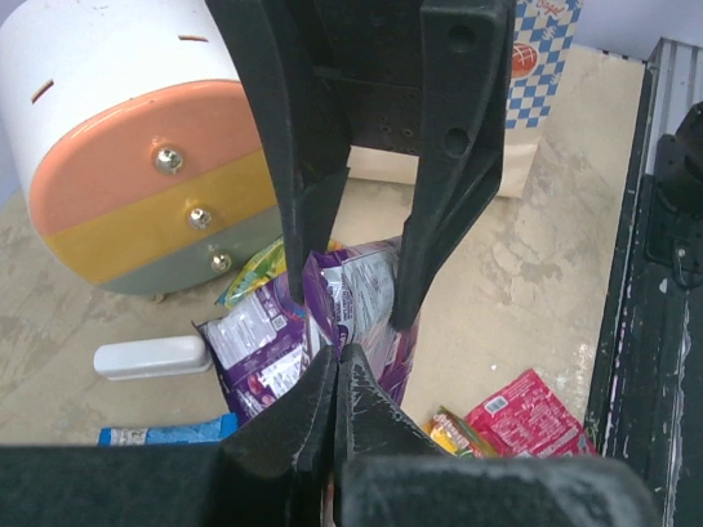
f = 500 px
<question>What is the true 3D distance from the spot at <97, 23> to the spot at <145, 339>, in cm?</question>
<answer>It's about 29.9 centimeters.</answer>
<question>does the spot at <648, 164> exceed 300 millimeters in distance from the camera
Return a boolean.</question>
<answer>true</answer>
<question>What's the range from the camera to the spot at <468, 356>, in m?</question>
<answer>0.514 meters or so.</answer>
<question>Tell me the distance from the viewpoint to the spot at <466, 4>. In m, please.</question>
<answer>Depth: 0.125 meters.</answer>
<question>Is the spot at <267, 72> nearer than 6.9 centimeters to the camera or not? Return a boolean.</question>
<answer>false</answer>
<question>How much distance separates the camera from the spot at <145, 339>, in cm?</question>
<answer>Around 53.0 centimeters.</answer>
